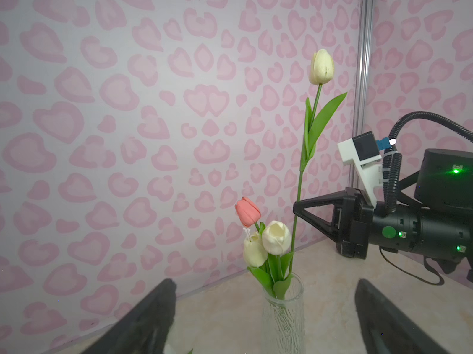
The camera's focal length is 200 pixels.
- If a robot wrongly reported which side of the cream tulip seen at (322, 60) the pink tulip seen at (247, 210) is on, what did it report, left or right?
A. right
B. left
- A. right
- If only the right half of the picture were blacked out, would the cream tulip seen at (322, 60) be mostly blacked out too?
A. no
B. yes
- B. yes
